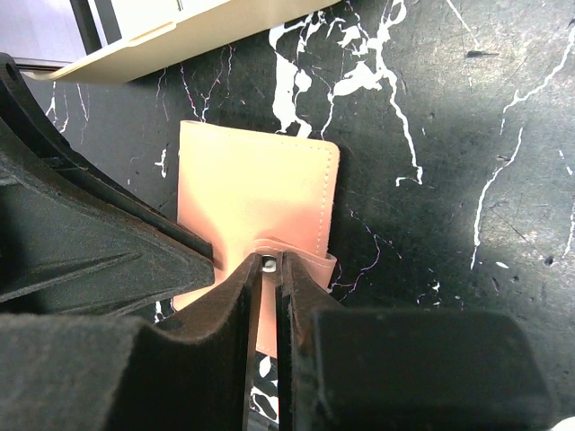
### Pixel (167, 43) to pixel (203, 143), how far? In cm, please. Roughly is fine.
4 centimetres.

### Pixel (110, 40) to pixel (524, 75), how far?
[A] 31 centimetres [B] 17 centimetres
B

### Pixel (516, 86) to pixel (288, 219), how far?
[A] 9 centimetres [B] 14 centimetres
A

### Depth of pixel (203, 143) minus depth of pixel (524, 75)?
[A] 4 centimetres [B] 8 centimetres
A

### Depth estimate for pixel (288, 219), please.
[A] 3 centimetres [B] 5 centimetres [C] 9 centimetres [D] 15 centimetres
D

### Depth check: is pixel (167, 43) in front of pixel (199, 103) from the camera's point of view?
[A] Yes [B] No
A

### Which is more close to camera, pixel (110, 40) or pixel (516, 86)?
[A] pixel (110, 40) [B] pixel (516, 86)
B

